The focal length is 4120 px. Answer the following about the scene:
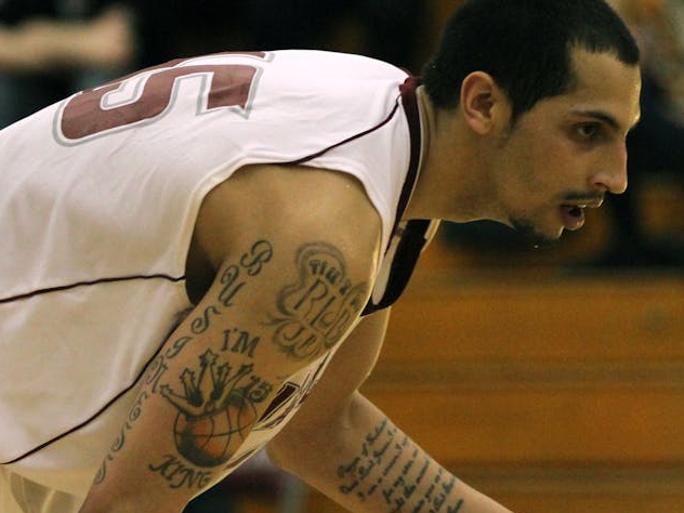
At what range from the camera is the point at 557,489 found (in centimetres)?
1532

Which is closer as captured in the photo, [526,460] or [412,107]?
[412,107]

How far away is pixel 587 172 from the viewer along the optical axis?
6144 mm

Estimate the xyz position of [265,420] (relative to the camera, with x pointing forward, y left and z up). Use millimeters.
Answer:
(6282, 116, -250)

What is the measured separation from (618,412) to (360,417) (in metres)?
8.32

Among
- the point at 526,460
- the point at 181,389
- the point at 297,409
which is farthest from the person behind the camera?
the point at 526,460

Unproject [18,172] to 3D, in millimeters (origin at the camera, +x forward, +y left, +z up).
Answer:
(6437, 505, 131)

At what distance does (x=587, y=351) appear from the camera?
16.0 metres

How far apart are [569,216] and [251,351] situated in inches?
29.3

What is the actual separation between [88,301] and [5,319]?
0.18 metres

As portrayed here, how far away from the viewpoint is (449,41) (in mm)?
6251

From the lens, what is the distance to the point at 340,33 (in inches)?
722

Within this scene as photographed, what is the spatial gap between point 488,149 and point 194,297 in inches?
19.6

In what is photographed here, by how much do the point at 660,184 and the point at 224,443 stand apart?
11480 millimetres

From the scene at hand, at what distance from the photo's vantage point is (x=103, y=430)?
6.32 meters

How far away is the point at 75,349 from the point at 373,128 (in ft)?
2.00

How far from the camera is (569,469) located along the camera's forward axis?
15.6m

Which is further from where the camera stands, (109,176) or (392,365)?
(392,365)

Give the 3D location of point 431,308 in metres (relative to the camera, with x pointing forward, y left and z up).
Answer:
(16.56, -0.36, -0.21)

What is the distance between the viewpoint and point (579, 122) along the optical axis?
612 cm

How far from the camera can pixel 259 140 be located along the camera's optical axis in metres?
6.02

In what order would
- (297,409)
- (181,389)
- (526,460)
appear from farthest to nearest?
(526,460), (297,409), (181,389)

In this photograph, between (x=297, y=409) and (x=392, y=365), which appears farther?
(x=392, y=365)
